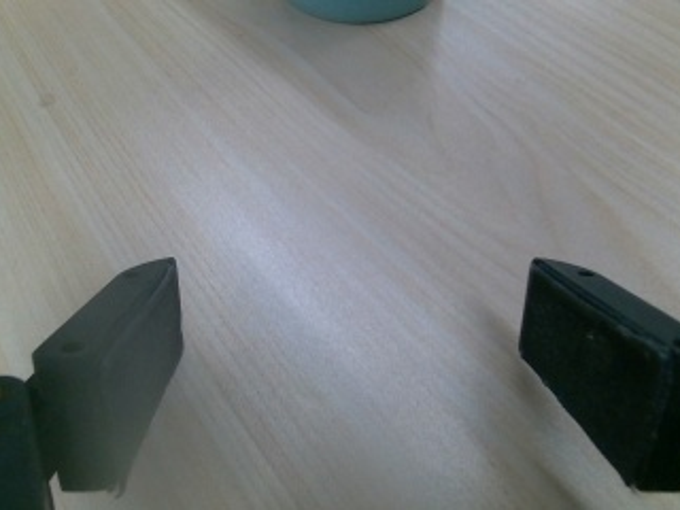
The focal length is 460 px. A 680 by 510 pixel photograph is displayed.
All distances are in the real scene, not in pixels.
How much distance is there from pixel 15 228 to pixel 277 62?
10.0 cm

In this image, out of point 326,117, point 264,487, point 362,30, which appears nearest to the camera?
point 264,487

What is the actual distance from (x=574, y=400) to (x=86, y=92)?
6.68 inches

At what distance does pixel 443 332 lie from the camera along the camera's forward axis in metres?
0.12

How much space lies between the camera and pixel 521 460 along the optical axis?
0.338ft

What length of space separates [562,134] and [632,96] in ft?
0.10

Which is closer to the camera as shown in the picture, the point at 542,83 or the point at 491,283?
the point at 491,283

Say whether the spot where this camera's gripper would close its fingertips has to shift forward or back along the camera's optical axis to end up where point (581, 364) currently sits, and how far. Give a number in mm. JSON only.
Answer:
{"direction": "back", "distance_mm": 34}

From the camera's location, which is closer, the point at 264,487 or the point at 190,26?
the point at 264,487

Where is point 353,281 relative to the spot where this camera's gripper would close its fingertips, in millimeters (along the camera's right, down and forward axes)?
(2, 1, 10)

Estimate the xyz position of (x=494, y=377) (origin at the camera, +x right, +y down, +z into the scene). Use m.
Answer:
(0.036, 0.029, 0.111)

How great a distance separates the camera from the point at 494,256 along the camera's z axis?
0.13m

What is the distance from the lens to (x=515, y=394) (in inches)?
4.32

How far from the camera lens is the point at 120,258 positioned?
4.92 inches

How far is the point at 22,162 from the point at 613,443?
0.17 m

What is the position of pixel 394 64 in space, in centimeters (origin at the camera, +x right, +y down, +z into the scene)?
(1.9, -6.6, 16.1)

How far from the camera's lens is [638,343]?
0.07 metres

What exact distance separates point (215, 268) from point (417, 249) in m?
0.06

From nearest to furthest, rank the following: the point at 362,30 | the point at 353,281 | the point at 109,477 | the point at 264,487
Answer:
the point at 109,477 < the point at 264,487 < the point at 353,281 < the point at 362,30

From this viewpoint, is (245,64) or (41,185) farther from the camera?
(245,64)

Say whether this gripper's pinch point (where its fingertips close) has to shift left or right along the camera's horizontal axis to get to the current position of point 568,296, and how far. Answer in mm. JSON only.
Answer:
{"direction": "right", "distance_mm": 37}

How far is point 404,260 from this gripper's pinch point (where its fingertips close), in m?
0.02

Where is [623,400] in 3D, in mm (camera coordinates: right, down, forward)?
(42, 22, 71)

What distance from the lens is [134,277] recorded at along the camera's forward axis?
3.31 inches

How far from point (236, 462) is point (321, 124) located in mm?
101

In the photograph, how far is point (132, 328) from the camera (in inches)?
2.79

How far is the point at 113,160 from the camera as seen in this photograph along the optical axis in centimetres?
14.1
